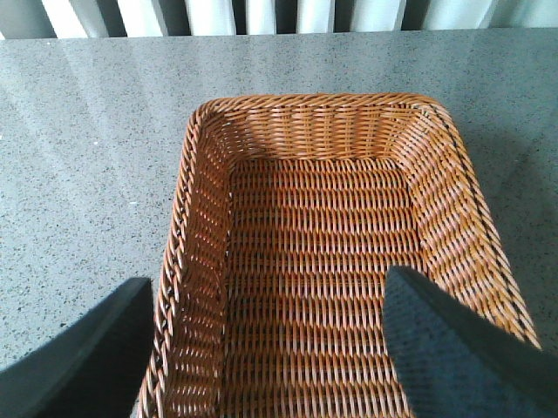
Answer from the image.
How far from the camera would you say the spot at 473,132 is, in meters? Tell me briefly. The spot at 473,132 sits about 0.478m away.
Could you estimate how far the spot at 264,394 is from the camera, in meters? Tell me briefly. Roughly 0.305m from the viewpoint.
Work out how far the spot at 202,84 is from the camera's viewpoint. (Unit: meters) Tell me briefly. Maybe 0.534m.
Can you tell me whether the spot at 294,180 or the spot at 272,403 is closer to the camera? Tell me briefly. The spot at 272,403.
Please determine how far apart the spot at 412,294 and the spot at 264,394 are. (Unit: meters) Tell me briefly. They're about 0.243m apart.
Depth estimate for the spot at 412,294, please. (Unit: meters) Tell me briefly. I'd estimate 0.098m.
